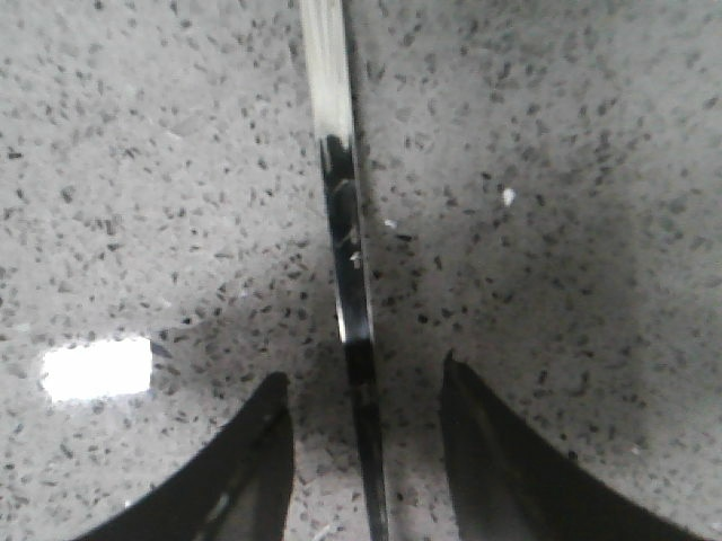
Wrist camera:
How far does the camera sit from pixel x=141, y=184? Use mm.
123
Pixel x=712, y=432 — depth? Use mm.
132
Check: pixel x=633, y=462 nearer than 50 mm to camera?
no
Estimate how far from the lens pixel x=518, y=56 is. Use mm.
121
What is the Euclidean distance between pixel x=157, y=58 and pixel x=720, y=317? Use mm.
139
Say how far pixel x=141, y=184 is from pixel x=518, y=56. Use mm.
87
